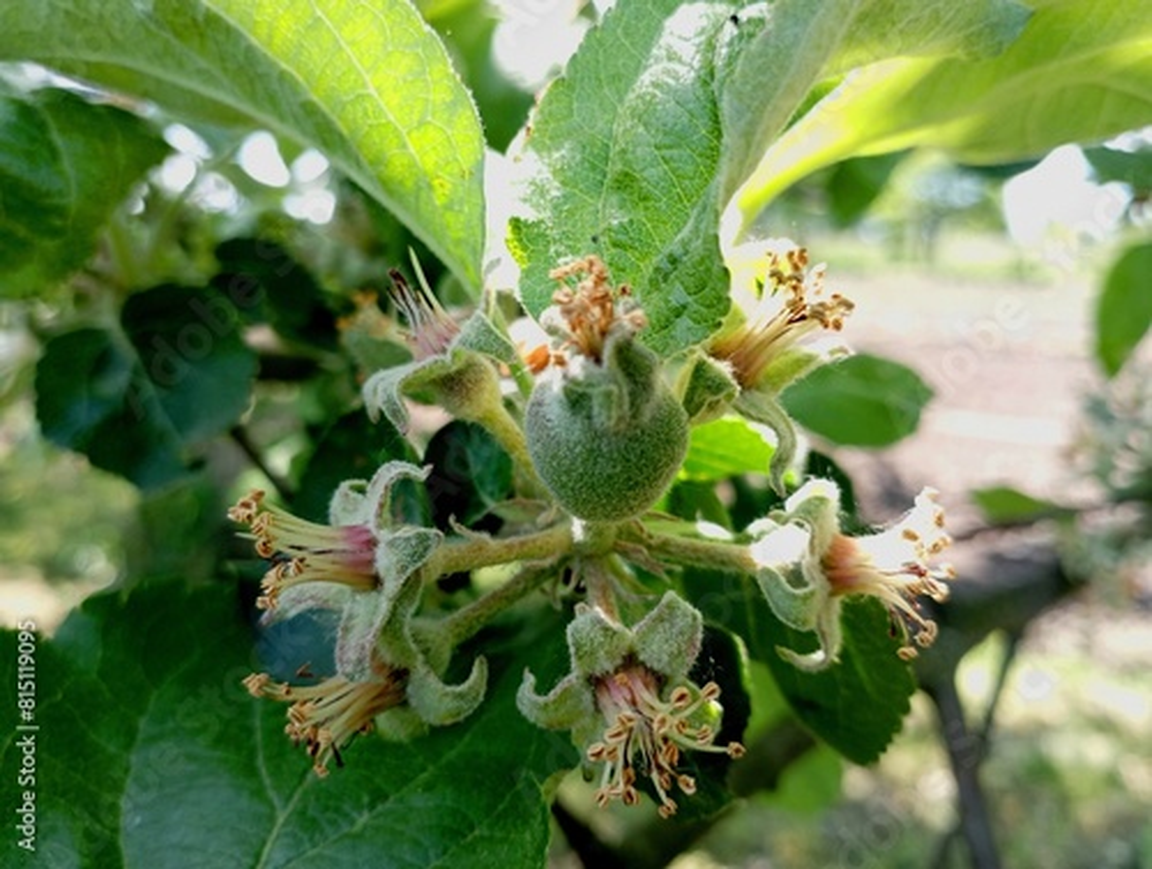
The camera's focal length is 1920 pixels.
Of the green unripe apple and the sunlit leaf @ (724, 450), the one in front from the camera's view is the green unripe apple.
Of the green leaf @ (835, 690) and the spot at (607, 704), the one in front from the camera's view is the spot at (607, 704).
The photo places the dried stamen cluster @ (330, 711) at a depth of 16.2 centimeters.
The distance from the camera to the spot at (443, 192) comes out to 16.7 centimeters.
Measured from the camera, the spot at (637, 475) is 15.0 centimeters away.
